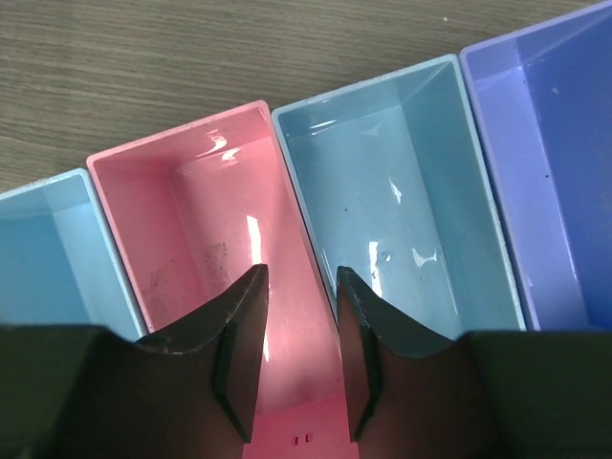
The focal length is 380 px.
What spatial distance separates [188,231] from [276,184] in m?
0.058

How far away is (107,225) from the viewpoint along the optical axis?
14.8 cm

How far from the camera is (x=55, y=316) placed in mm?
196

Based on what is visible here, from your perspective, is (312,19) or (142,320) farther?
(312,19)

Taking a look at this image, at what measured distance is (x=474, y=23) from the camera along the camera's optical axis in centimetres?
20.8

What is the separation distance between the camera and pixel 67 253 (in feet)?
0.717

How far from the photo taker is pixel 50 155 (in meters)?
0.214

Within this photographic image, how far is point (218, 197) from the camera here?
21.7 cm

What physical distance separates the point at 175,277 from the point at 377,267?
11.3 cm

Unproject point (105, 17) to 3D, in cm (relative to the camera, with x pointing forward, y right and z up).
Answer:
(20.6, -11.2, 11.8)

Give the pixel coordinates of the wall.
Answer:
(286, 191)

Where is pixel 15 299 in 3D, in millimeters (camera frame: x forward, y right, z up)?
(177, -139, -34)

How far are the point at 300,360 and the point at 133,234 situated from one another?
0.411 ft

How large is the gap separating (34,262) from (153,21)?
0.145 metres

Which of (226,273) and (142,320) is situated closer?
(142,320)

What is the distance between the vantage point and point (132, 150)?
149mm

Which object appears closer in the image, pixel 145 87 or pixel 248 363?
pixel 248 363

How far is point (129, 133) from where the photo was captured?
21.3 cm
